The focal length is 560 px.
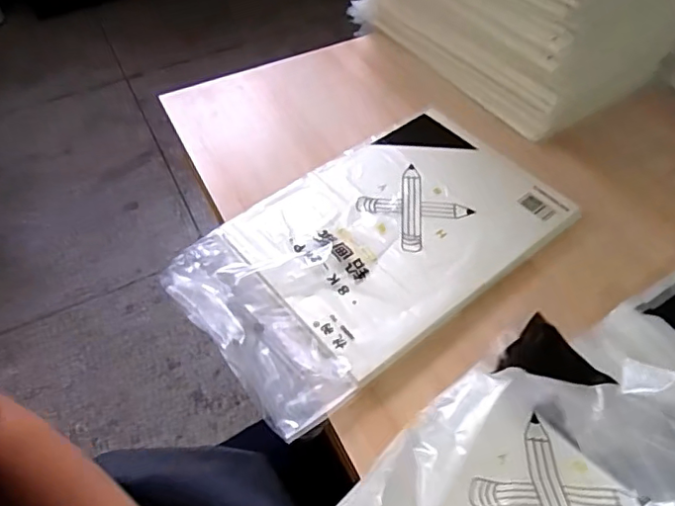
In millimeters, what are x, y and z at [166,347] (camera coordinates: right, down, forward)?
(-447, 248, 1479)

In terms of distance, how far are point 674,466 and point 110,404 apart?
1256 millimetres

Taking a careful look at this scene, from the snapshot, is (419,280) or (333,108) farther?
(333,108)

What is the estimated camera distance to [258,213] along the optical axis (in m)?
0.70

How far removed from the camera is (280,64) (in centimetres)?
91.7

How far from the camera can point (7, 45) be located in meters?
2.05

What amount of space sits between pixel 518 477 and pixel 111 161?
172.5 cm

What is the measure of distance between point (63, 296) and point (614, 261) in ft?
4.59

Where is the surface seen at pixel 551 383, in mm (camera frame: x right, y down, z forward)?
(213, 130, 561)

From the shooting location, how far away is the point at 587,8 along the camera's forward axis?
651mm

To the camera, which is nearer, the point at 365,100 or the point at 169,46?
the point at 365,100

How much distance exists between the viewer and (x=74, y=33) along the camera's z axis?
2112 mm

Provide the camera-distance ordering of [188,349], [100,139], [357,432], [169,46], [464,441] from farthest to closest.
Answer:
[169,46]
[100,139]
[188,349]
[357,432]
[464,441]

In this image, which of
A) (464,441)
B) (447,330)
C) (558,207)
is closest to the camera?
(464,441)

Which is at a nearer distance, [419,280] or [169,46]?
[419,280]

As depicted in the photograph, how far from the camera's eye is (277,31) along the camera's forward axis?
218.5 cm

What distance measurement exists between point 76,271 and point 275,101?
991mm

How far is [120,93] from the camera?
2033mm

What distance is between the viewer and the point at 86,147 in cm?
187.8

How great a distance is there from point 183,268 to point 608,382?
0.47 meters

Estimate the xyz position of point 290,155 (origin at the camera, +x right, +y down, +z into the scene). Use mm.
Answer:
(-70, -145, 842)

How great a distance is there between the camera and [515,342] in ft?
1.78

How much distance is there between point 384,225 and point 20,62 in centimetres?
190.4
